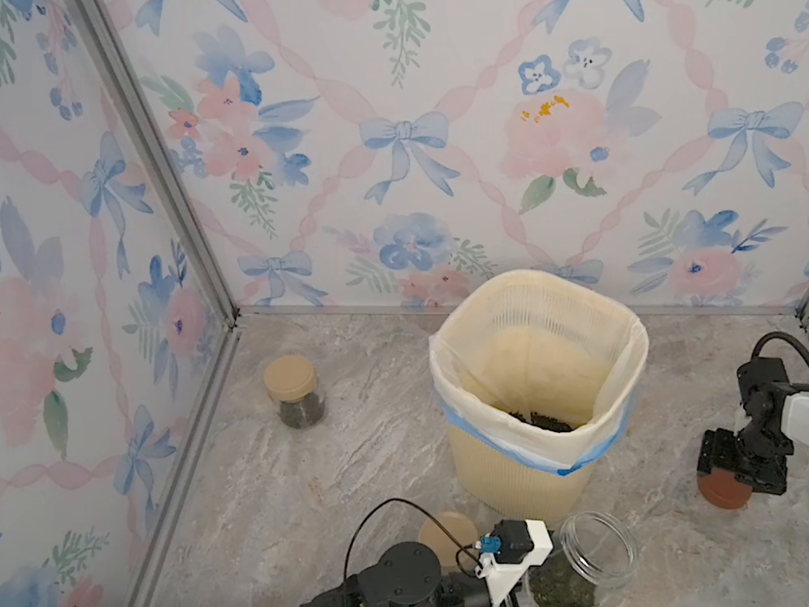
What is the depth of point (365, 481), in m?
0.992
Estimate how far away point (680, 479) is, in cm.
99.6
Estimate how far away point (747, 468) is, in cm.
86.9
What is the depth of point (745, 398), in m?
0.849
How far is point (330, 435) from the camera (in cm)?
105.4
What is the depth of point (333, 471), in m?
1.004
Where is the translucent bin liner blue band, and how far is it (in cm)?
(540, 377), 99.7 cm
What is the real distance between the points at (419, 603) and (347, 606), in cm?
10.6
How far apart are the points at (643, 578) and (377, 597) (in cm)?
51.4
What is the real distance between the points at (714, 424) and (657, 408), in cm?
10.0
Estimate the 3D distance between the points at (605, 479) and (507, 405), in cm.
20.2
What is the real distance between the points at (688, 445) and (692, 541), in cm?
17.6
